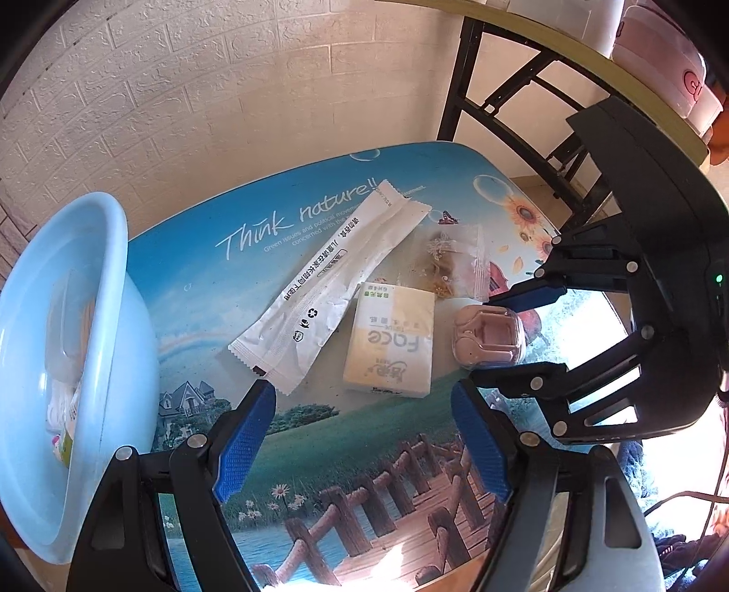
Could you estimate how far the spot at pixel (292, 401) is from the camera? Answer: 15.6 cm
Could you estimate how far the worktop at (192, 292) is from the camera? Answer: 18.8 cm
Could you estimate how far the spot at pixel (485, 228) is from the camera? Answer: 22.5 cm
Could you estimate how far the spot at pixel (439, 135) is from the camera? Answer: 57.8 cm
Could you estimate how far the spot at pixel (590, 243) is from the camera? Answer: 12.4 cm
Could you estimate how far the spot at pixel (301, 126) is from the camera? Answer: 52.0 cm
